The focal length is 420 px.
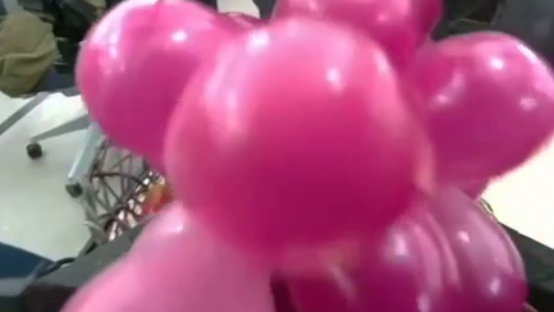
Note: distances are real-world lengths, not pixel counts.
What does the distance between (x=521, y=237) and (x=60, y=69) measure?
2.566ft

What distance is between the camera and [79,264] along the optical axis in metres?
0.068

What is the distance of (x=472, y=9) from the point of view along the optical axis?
0.127 m

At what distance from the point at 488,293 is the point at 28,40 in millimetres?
1713

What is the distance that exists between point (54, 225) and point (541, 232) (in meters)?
1.632

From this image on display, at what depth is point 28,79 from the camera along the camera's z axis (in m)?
1.392

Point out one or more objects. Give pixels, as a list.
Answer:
- grapes [303,140]

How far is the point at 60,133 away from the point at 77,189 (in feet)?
1.423

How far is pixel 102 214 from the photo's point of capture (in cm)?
32.3

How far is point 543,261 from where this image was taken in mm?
66

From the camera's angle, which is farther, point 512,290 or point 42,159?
point 42,159

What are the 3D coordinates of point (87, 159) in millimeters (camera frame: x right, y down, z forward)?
(-801, 12, 1752)

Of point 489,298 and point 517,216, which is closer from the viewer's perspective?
point 489,298

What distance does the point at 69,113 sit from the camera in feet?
7.188

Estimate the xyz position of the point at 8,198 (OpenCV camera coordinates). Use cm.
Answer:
(-111.8, 17.7, 172.0)

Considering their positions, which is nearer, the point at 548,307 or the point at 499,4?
the point at 548,307

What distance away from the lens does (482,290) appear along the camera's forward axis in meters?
0.063

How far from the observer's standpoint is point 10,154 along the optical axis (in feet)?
6.399
